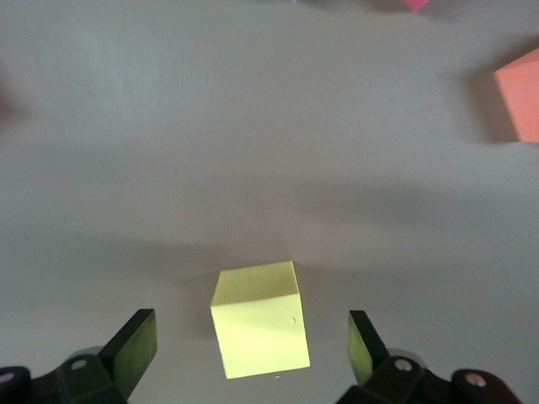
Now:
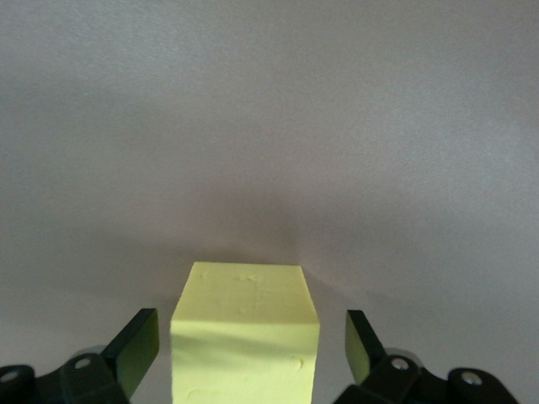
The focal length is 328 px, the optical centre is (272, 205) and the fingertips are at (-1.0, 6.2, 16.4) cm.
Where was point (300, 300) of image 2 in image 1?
[289, 282]
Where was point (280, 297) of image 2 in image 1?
[277, 283]
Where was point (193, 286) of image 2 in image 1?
[222, 285]
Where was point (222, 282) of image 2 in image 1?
[240, 280]
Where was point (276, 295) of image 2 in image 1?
[275, 282]
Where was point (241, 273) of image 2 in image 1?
[251, 273]
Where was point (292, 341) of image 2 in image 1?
[285, 307]
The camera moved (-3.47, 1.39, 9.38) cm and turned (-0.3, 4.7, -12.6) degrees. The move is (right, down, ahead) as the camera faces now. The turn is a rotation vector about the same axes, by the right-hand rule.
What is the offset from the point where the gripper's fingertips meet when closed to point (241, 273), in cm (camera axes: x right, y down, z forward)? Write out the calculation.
Same point in image 1: (251, 273)
Lens distortion: small
Without the rotation = (251, 273) rotated by (0.3, -4.7, 12.6) degrees = (210, 263)
Disparity in x = 210 - 241 = -31 px
Pixels from centre = 210 - 272 = -62 px
Depth = (focal length × move right - pixels from centre × move ahead) / disparity = (328 × (-3.47) - (-62) × 9.38) / (-31) = (-1138.16 - (-581.56)) / (-31) = -556.6 / (-31) = 18.0 cm
Right of the camera = (x - centre x) × depth / focal length = (241 - 272) × 18.0 / 328 = -1.7 cm
Down from the camera = (y - centre y) × depth / focal length = (273 - 205) × 18.0 / 328 = 3.7 cm
From the fingertips = (right, down, depth) - fingertips = (-1.7, 3.7, 18.0) - (-1.0, 6.2, 16.4) = (-0.7, -2.5, 1.6) cm
Between the fingers? no
